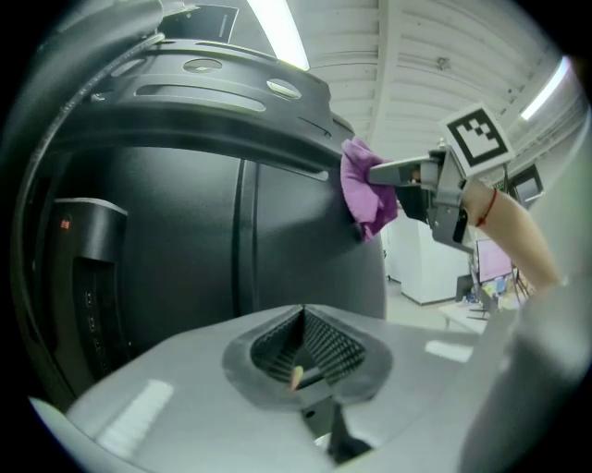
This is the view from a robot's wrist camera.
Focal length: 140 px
Operator: How far does the spot at (x=312, y=154) lie from the point of view of this shot? Answer in a sentence.
Robot: The distance between the lens and the spot at (x=312, y=154) is 9.1 cm.
Operator: Please tell me the depth of the spot at (x=342, y=267) as seen from the camera. Answer in a sentence.
Robot: From the lens, the spot at (x=342, y=267) is about 19.8 cm away.
Operator: Can you see whether the spot at (x=395, y=263) or the spot at (x=260, y=176) is farther from the camera? Answer in a sentence.
Robot: Of the spot at (x=395, y=263) and the spot at (x=260, y=176), the more distant from the viewpoint is the spot at (x=395, y=263).
